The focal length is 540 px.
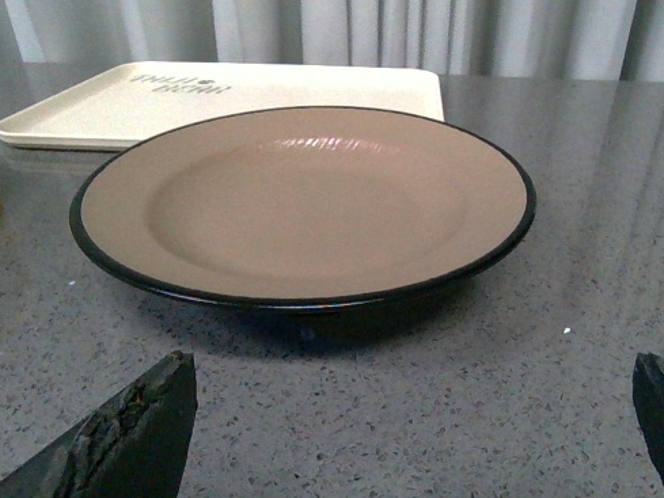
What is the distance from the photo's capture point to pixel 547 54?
0.675 m

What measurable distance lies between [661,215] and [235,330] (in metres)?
0.285

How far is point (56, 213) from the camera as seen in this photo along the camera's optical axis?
356 millimetres

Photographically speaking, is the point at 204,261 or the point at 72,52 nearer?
the point at 204,261

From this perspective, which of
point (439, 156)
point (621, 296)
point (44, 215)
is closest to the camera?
point (621, 296)

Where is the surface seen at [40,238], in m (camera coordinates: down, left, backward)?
(-0.006, 0.173, -0.328)

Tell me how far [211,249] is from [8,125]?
1.005 feet

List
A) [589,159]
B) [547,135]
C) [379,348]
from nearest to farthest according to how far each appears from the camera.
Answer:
[379,348]
[589,159]
[547,135]

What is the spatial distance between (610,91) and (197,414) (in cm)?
60.1

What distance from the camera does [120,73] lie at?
652mm

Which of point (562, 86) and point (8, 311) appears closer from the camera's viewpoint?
point (8, 311)

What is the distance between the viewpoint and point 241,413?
0.680ft

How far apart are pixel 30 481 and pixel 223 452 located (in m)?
0.131

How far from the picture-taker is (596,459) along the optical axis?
18.3 cm

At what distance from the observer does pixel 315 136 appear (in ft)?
1.173

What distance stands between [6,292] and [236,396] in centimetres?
14.8

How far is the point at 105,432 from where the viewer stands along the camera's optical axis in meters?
0.076

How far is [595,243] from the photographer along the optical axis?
1.026 ft

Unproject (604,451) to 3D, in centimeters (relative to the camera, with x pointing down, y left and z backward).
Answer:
(7.2, -9.7, -18.7)

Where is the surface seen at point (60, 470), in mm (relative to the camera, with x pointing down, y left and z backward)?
(28, 34, -69)

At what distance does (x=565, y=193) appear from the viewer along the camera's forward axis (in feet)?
1.231

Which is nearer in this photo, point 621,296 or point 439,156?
point 621,296

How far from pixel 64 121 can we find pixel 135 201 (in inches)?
11.75
